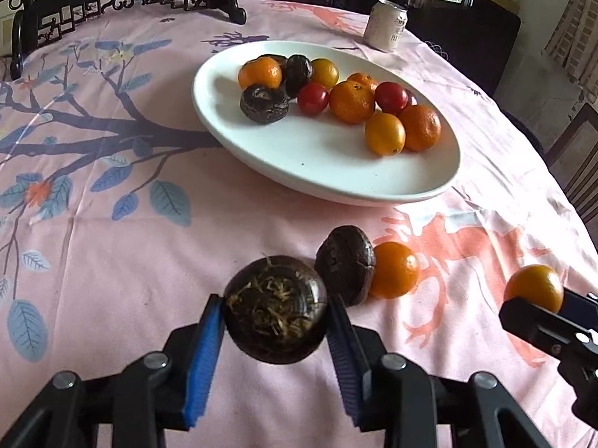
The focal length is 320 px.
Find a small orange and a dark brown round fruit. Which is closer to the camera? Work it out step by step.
Small orange: at (395, 269), depth ≈ 17.1 cm
Dark brown round fruit: at (276, 317), depth ≈ 10.6 cm
Comparison: 10.6 < 17.1
Closer: dark brown round fruit
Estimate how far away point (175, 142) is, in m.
0.25
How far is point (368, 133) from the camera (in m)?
0.26
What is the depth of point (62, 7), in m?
0.32
